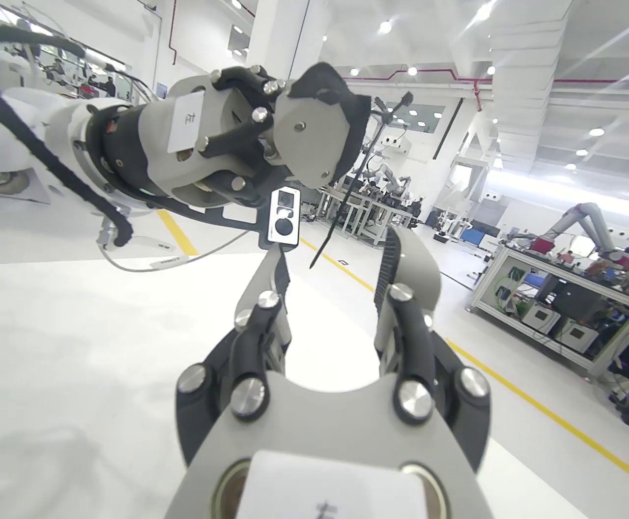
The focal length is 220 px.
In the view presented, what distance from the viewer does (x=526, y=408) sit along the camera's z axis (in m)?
1.456

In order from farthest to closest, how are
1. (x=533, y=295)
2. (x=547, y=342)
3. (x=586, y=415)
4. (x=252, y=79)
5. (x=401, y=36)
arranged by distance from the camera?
1. (x=401, y=36)
2. (x=533, y=295)
3. (x=547, y=342)
4. (x=586, y=415)
5. (x=252, y=79)

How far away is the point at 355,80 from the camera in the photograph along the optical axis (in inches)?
253.47

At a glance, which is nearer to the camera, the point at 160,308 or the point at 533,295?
the point at 160,308

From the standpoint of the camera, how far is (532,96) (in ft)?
13.312

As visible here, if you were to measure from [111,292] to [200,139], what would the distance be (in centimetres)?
43.9

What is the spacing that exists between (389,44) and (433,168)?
3081 mm

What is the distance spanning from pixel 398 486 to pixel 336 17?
6983 mm

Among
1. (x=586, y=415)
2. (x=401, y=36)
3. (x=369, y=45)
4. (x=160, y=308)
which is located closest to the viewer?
(x=160, y=308)

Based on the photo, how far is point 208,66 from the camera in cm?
556.1

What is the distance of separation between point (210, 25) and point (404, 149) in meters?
5.723

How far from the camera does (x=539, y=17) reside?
292.0 centimetres

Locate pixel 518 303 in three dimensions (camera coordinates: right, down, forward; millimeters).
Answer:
(2249, 737, 2656)

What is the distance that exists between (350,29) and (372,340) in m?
6.836

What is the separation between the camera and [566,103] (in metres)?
4.291

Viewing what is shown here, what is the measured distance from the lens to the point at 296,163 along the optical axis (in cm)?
12.0

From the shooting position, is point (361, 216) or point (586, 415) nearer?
point (586, 415)

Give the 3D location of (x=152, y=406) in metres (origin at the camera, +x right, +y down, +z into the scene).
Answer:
(-0.215, 0.194, 0.260)

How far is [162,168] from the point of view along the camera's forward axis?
123 mm

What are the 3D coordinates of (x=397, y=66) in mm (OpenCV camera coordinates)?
(1712, -4693, 5811)

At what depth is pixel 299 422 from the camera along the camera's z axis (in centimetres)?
5.1

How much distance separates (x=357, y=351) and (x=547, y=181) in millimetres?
7385

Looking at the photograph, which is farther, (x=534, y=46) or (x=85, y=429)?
(x=534, y=46)
